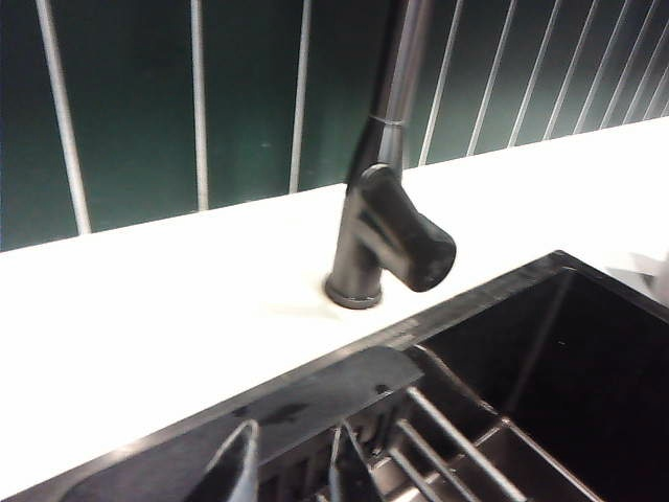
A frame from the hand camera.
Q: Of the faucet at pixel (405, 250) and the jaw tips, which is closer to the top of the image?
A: the faucet at pixel (405, 250)
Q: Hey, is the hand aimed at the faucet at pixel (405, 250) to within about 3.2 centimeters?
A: no
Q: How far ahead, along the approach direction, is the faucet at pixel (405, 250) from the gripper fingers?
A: roughly 17.8 centimeters
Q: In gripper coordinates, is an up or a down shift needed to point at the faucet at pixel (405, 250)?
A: down
